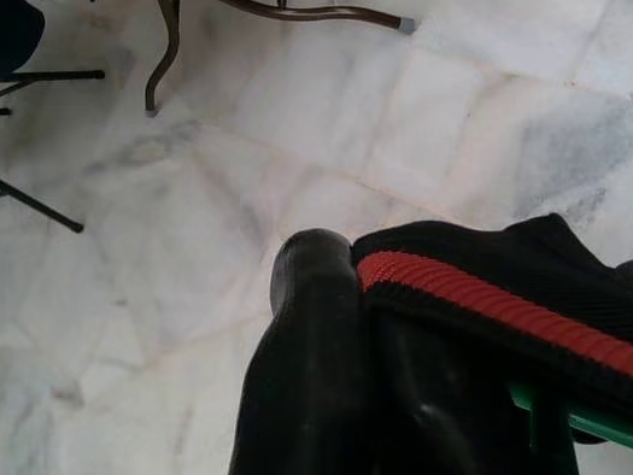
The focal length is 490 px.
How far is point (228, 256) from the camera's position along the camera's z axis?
0.934 m

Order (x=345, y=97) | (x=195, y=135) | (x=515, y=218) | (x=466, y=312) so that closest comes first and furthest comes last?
(x=466, y=312), (x=515, y=218), (x=345, y=97), (x=195, y=135)

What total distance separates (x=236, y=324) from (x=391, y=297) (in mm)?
861

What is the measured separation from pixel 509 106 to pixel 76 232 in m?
0.987

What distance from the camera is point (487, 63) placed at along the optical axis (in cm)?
77.2

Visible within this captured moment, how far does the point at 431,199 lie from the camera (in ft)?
2.542

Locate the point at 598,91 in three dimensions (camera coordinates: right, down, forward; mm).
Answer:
(407, -212, 688)

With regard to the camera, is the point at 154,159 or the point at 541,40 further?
the point at 154,159

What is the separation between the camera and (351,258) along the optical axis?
0.247 feet

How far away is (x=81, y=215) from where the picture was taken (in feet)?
3.841

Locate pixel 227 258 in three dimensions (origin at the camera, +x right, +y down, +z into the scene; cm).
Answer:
(-17.0, 4.0, 93.4)

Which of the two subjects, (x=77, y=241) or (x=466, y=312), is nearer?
(x=466, y=312)

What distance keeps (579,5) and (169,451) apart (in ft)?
3.369

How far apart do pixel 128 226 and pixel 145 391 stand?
356 mm

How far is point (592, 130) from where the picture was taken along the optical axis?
2.239 ft

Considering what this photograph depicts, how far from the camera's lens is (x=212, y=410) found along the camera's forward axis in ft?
2.910

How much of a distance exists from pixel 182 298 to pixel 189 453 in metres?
0.284

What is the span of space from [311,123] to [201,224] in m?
0.299

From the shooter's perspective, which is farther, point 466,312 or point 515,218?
point 515,218

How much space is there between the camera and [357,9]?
2.662 feet

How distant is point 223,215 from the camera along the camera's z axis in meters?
0.957

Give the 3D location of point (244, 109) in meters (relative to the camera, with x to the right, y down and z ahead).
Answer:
(-0.147, -0.261, 0.982)

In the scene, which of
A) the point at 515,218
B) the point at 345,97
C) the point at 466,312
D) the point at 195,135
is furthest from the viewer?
the point at 195,135
